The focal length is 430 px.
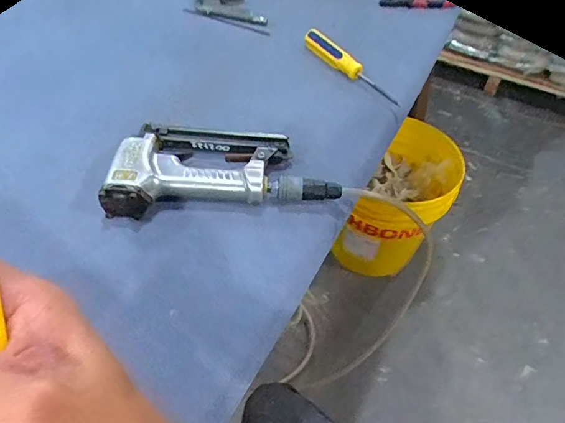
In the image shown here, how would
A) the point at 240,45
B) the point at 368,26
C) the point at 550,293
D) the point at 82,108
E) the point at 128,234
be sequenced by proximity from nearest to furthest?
the point at 128,234 < the point at 82,108 < the point at 240,45 < the point at 368,26 < the point at 550,293

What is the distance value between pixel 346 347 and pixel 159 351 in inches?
32.11

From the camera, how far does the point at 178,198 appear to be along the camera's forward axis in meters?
0.481

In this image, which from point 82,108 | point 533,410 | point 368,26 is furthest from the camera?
point 533,410

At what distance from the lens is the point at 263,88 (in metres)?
0.624

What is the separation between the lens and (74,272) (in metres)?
0.418

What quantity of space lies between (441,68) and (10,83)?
1.422 m

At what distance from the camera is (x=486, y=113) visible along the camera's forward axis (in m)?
1.664

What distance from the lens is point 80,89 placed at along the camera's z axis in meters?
0.591

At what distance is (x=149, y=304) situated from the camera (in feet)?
1.319

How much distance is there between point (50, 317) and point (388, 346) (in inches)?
41.78

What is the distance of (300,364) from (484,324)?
1.664 ft

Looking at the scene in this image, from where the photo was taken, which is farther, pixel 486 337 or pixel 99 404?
pixel 486 337

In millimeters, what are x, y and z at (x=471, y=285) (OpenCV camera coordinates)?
(557, 217, 1272)

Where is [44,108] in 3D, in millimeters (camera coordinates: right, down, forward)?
(-313, -136, 570)

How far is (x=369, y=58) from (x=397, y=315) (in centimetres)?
65.8

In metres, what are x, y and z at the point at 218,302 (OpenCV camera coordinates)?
(-0.061, 0.086, 0.411)

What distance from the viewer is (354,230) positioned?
3.774 ft

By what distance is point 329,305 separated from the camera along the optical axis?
45.63 inches

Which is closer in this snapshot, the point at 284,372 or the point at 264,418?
the point at 264,418

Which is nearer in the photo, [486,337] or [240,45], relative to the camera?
[240,45]

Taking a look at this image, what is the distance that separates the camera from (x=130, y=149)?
480mm

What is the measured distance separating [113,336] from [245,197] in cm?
19.0
